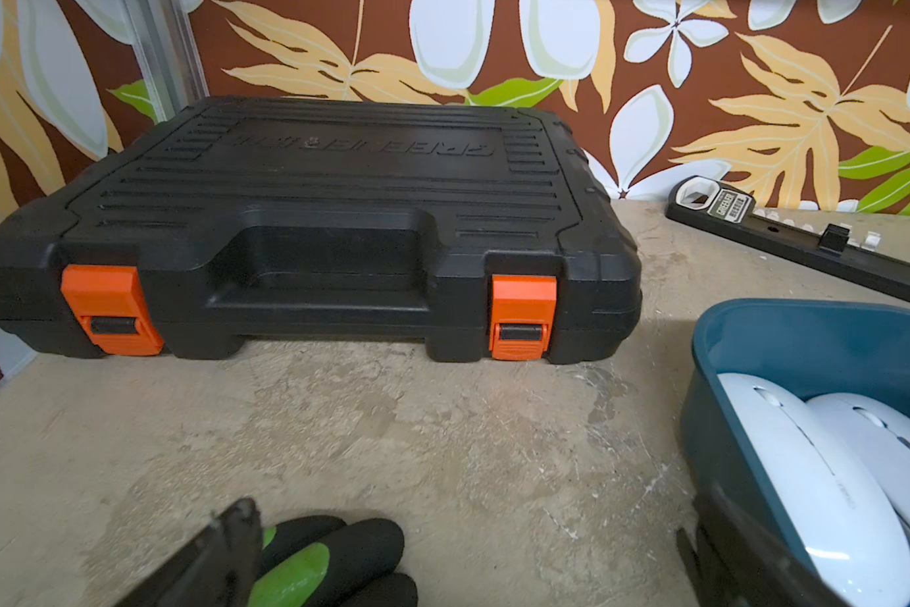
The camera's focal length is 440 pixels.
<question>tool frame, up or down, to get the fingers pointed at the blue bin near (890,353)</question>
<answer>down</answer>
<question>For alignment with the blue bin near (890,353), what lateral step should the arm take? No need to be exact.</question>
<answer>right by 217 millimetres</answer>
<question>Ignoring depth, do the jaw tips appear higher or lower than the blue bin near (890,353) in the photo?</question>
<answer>lower</answer>
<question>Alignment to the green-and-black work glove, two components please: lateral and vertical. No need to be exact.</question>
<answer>left by 56 millimetres / down by 88 millimetres</answer>
